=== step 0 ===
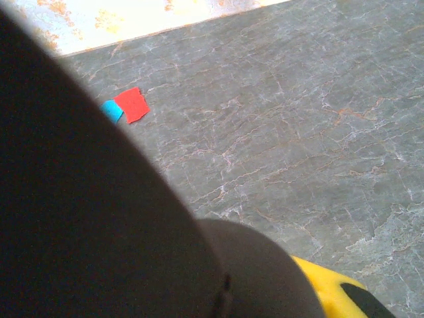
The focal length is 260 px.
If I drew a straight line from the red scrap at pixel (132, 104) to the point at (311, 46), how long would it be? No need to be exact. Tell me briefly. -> Roughly 29 centimeters.
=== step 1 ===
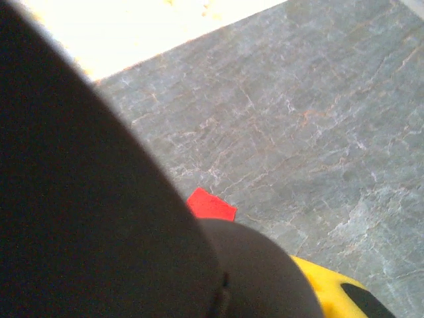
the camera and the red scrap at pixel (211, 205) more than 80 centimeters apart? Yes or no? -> No
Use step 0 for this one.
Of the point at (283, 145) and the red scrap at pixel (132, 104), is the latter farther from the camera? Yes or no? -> Yes
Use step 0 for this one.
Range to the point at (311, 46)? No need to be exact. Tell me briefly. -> Maybe 38 centimeters.
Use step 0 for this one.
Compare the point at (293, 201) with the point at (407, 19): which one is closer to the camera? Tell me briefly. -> That would be the point at (293, 201).
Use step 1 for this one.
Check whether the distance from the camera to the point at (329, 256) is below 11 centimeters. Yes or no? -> No
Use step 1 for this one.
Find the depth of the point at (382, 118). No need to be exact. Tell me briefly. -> The camera is 32 centimeters from the point at (382, 118).
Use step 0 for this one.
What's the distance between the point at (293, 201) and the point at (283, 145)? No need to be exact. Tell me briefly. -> Approximately 7 centimeters.
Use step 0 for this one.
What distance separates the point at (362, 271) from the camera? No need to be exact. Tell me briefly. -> About 23 centimeters from the camera.
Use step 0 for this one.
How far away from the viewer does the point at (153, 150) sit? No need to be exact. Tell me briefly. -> Estimated at 35 centimeters.
